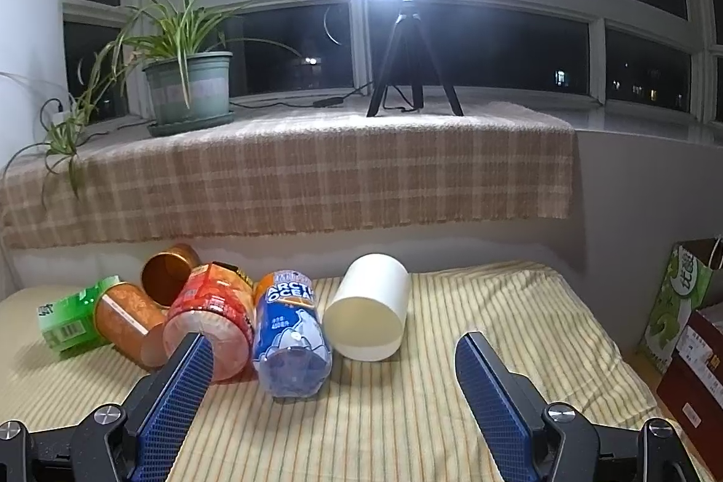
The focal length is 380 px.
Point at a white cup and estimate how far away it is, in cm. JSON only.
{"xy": [368, 315], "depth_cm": 31.6}
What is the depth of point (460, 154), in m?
0.432
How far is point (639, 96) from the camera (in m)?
1.060
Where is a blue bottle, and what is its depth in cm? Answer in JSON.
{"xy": [290, 341], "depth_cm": 27.8}
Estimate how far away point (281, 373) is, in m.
0.279
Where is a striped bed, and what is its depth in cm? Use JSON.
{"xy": [342, 473], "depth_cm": 22.7}
